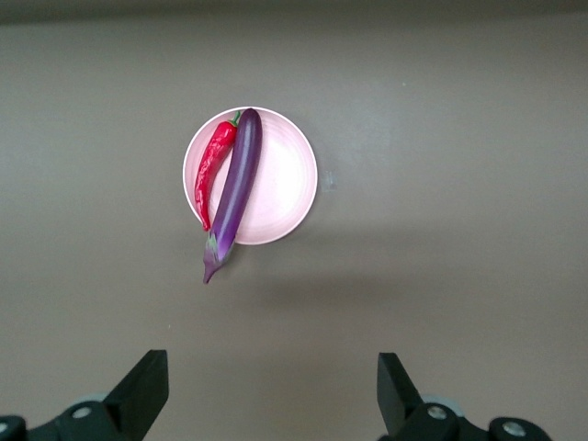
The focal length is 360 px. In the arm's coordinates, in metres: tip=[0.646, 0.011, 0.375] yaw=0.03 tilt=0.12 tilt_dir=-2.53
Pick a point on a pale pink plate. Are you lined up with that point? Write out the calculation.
Pale pink plate: at (285, 187)
Spot straight below the gripper: (315, 226)
Gap right in the picture ≈ -0.043 m
Gap up in the picture ≈ 0.059 m
Picture right, in the arm's axes = (cos(yaw), sin(yaw)) = (cos(0.03), sin(0.03)) = (1.000, 0.030)
Picture up, in the arm's axes = (-sin(yaw), cos(yaw)) = (-0.030, 1.000)
Move = gap right × picture right + gap up × picture up = -0.043 × (1.000, 0.030) + 0.059 × (-0.030, 1.000) = (-0.045, 0.058) m
Target = tip + move = (0.646, 0.011) + (-0.045, 0.058) = (0.601, 0.069) m
Distance to move = √((-0.045)² + 0.058²) = 0.073 m
Lined up (within 0.02 m)? 0.073 ≥ 0.02, so no
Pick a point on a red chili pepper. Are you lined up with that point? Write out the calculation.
Red chili pepper: at (219, 146)
Spot straight below the gripper: (315, 226)
Gap right in the picture ≈ -0.134 m
Gap up in the picture ≈ 0.121 m
Picture right, in the arm's axes = (cos(yaw), sin(yaw)) = (cos(0.03), sin(0.03)) = (1.000, 0.030)
Picture up, in the arm's axes = (-sin(yaw), cos(yaw)) = (-0.030, 1.000)
Move = gap right × picture right + gap up × picture up = -0.134 × (1.000, 0.030) + 0.121 × (-0.030, 1.000) = (-0.138, 0.117) m
Target = tip + move = (0.646, 0.011) + (-0.138, 0.117) = (0.508, 0.128) m
Distance to move = √((-0.138)² + 0.117²) = 0.181 m
Lined up (within 0.02 m)? 0.181 ≥ 0.02, so no
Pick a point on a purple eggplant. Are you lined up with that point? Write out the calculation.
Purple eggplant: at (243, 164)
Spot straight below the gripper: (315, 226)
Gap right in the picture ≈ -0.095 m
Gap up in the picture ≈ 0.094 m
Picture right, in the arm's axes = (cos(yaw), sin(yaw)) = (cos(0.03), sin(0.03)) = (1.000, 0.030)
Picture up, in the arm's axes = (-sin(yaw), cos(yaw)) = (-0.030, 1.000)
Move = gap right × picture right + gap up × picture up = -0.095 × (1.000, 0.030) + 0.094 × (-0.030, 1.000) = (-0.098, 0.091) m
Target = tip + move = (0.646, 0.011) + (-0.098, 0.091) = (0.548, 0.102) m
Distance to move = √((-0.098)² + 0.091²) = 0.134 m
Lined up (within 0.02 m)? 0.134 ≥ 0.02, so no
